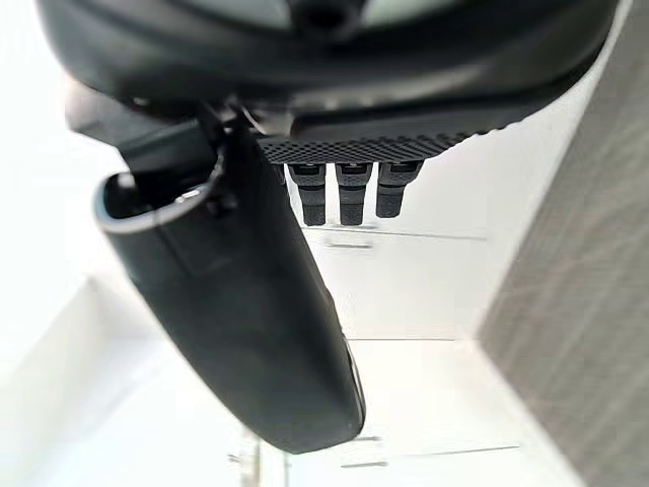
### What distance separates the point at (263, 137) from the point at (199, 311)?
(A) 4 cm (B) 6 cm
(A) 4 cm

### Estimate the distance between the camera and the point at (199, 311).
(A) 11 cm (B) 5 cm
(B) 5 cm

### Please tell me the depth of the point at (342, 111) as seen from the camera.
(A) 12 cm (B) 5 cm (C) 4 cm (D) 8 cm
(B) 5 cm

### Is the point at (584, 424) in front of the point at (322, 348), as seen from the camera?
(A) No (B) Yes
(A) No

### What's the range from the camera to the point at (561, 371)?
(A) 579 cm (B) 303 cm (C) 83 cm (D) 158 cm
(C) 83 cm

